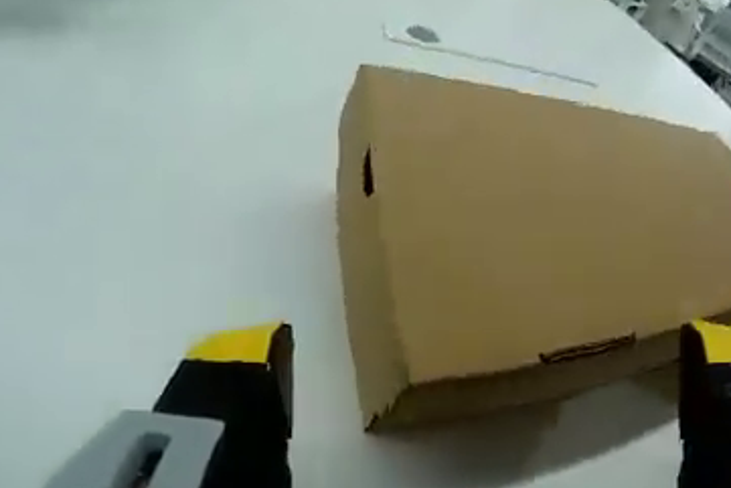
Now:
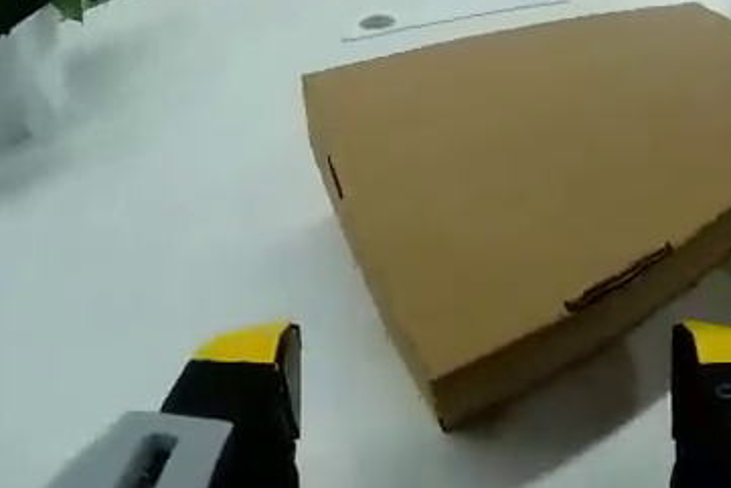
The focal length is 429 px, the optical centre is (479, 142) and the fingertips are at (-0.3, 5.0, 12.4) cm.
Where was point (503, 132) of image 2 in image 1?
[527, 193]
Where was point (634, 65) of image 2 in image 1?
[651, 175]
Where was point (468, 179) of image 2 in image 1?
[491, 224]
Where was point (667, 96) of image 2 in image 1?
[670, 213]
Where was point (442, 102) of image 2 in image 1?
[482, 144]
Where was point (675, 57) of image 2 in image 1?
[686, 181]
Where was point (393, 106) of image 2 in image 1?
[440, 130]
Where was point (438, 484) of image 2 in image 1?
[356, 478]
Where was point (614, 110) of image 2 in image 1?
[623, 209]
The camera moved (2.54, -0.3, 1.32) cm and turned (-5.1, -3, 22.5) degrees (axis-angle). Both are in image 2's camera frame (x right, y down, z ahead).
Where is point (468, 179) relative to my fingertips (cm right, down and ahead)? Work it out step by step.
In image 1: (491, 224)
Lens distortion: small
Without the rotation = (491, 224) rotated by (5.1, 3, -22.5) degrees = (536, 171)
Disparity in x = 536 − 468 = 68 px
Pixels from centre = 536 − 479 = 57 px
Depth = (focal length × move right − pixels from centre × move ahead) / disparity = (429 × 2.54 − 57 × 1.32) / 68 = (1089.66 − 75.24) / 68 = 1014.42 / 68 = 14.9 cm
Right of the camera = (x − centre x) × depth / focal length = (468 − 479) × 14.9 / 429 = -0.4 cm
Down from the camera = (y − centre y) × depth / focal length = (179 − 142) × 14.9 / 429 = 1.3 cm
Offset = (right, down, depth) − fingertips = (-0.4, 1.3, 14.9) − (-0.3, 5.0, 12.4) = (-0.1, -3.7, 2.5) cm
Would closing now pinch that exact spot? no
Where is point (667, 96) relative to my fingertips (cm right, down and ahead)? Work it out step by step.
In image 1: (670, 213)
Lens distortion: too large to triangulate
Depth ≈ 18.6 cm
Right of the camera ≈ 8.8 cm
Down from the camera ≈ -2.2 cm
Offset = (right, down, depth) − fingertips = (8.8, -2.2, 18.6) − (-0.3, 5.0, 12.4) = (9.1, -7.2, 6.2) cm
Would closing now pinch that exact spot? no
